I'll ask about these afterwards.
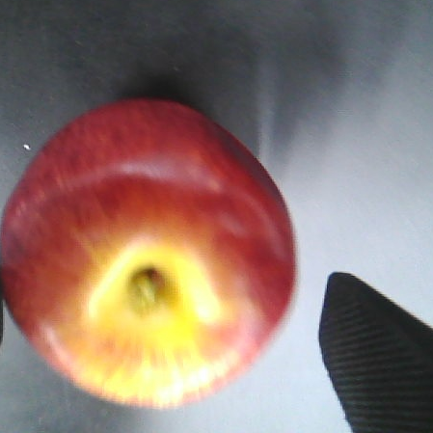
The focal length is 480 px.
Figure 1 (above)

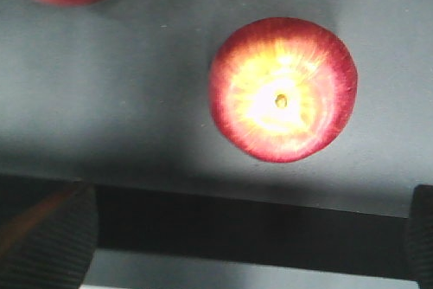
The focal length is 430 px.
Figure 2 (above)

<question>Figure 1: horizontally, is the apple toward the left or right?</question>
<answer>left</answer>
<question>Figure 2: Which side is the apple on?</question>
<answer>right</answer>
